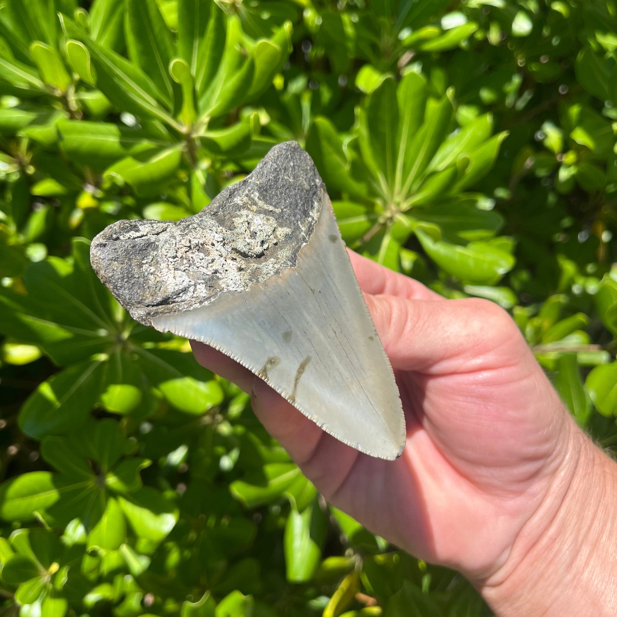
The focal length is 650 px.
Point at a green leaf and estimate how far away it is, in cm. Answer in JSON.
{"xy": [121, 79], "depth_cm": 30.0}
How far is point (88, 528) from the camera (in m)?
0.337
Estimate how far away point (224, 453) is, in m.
0.427
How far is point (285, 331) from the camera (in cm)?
24.9
